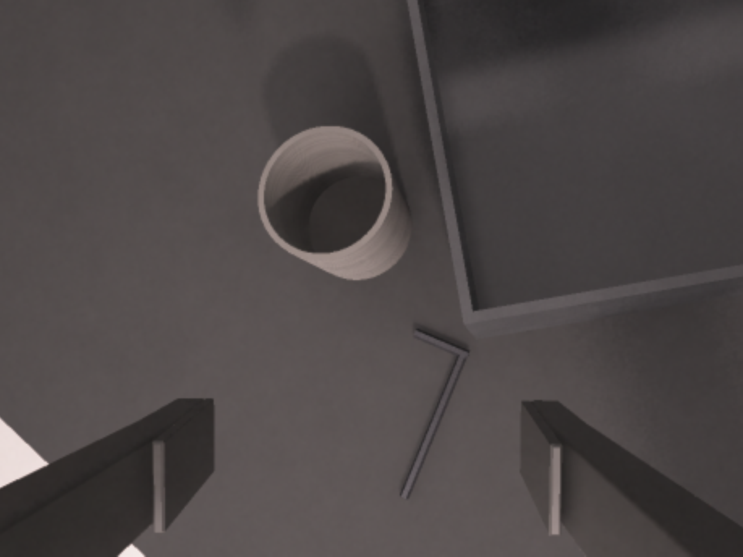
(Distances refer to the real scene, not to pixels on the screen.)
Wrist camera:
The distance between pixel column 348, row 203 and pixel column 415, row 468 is 5.8 in.
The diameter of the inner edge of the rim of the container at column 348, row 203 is 2.3 in.
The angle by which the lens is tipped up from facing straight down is 15 degrees.
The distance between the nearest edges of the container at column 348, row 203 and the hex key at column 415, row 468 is 1.4 in.
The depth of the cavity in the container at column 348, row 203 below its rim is 2.5 in.
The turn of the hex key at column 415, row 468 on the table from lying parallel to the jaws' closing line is 67 degrees.
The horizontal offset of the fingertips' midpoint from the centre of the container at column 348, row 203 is 4.3 in.
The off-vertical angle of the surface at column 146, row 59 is 90 degrees.
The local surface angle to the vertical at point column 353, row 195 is 90 degrees.
